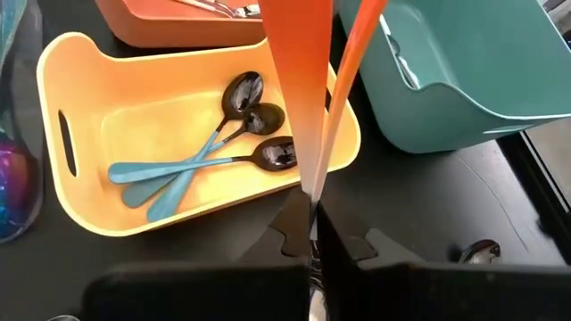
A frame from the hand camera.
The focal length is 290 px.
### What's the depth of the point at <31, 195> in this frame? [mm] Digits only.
216

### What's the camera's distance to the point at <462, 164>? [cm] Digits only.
36.6

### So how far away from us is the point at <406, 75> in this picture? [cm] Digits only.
38.4

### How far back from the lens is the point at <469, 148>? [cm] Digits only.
38.1

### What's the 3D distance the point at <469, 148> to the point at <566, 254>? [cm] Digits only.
17.4

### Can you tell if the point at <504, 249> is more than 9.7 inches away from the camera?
yes

